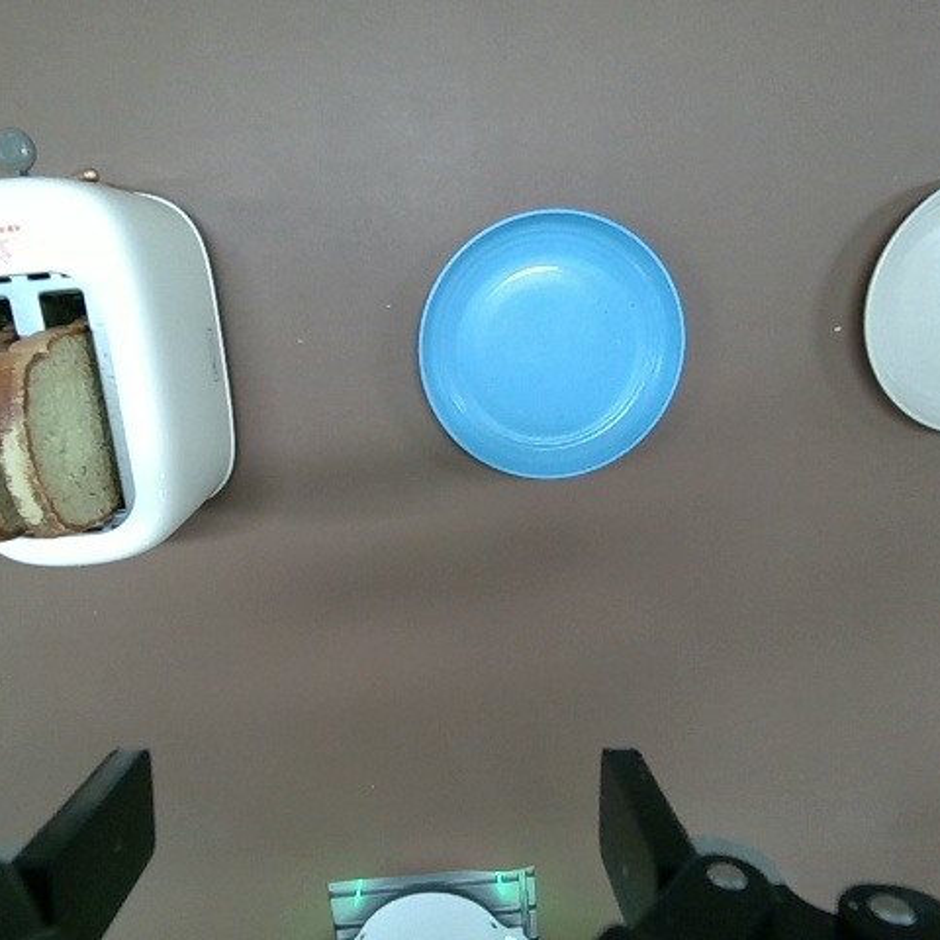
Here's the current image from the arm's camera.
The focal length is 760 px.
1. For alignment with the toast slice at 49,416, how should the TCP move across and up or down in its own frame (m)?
0.186 m to the left, 0.074 m up
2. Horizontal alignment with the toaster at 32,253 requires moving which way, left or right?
Left
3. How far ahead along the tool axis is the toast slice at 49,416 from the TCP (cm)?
~23.4 cm
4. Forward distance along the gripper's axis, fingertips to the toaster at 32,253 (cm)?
~26.0 cm
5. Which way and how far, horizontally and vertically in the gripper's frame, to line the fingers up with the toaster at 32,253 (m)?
0.204 m to the left, 0.162 m up
